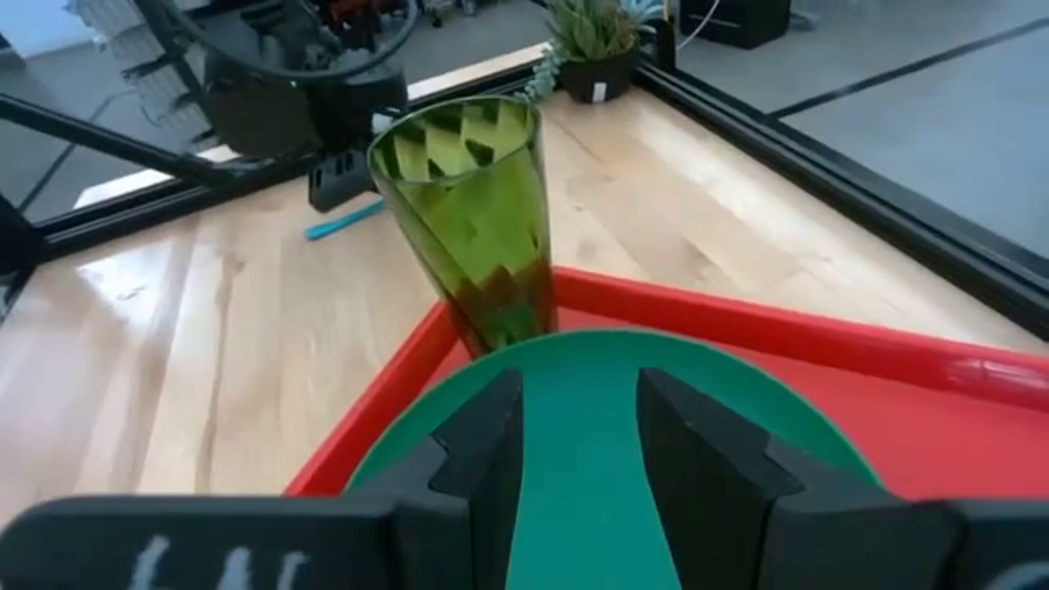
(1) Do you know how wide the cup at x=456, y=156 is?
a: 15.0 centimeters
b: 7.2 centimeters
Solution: b
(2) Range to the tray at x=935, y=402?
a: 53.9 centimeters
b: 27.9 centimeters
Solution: b
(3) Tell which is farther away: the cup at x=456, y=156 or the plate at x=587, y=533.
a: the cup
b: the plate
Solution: a
